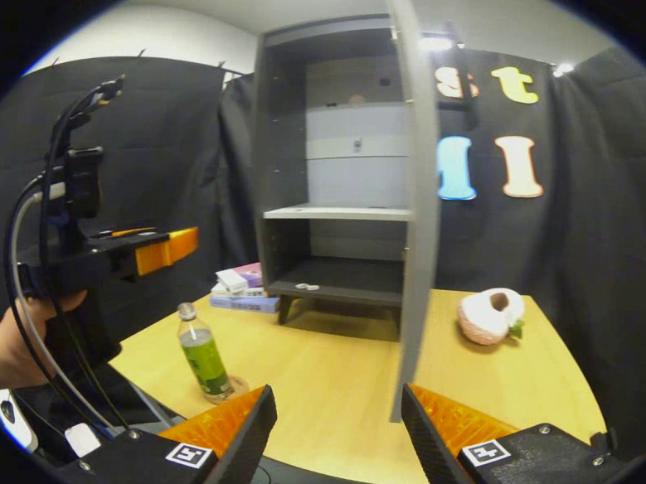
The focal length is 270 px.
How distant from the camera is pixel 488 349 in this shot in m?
0.480

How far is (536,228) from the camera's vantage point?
0.787 metres

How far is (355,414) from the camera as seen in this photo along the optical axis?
1.100ft

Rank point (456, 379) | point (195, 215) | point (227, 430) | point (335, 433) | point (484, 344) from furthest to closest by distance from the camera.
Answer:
1. point (195, 215)
2. point (484, 344)
3. point (456, 379)
4. point (335, 433)
5. point (227, 430)

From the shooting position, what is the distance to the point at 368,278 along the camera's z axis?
0.635 metres

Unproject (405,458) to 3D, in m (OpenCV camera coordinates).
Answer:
(0.107, 0.322, 0.225)

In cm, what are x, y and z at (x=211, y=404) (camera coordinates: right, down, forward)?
(-20.4, 31.2, 35.2)

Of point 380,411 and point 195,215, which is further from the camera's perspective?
point 195,215

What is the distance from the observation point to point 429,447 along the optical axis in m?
0.071

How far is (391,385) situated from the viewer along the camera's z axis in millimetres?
402

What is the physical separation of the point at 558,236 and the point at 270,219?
41.24 inches

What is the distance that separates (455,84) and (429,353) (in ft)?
3.812

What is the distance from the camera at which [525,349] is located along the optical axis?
44.3 centimetres

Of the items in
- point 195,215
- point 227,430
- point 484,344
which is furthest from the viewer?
point 195,215

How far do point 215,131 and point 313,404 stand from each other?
1445 mm

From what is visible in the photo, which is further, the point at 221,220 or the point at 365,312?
the point at 221,220

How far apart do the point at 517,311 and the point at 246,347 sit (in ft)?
2.212

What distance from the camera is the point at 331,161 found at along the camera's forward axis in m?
0.806

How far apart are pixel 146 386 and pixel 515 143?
1.434 metres

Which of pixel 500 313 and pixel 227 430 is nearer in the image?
pixel 227 430

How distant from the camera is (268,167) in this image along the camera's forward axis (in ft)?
2.050

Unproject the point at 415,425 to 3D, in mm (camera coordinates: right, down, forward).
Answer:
(45, 101, 95)

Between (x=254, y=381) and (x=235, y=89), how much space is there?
159.3cm
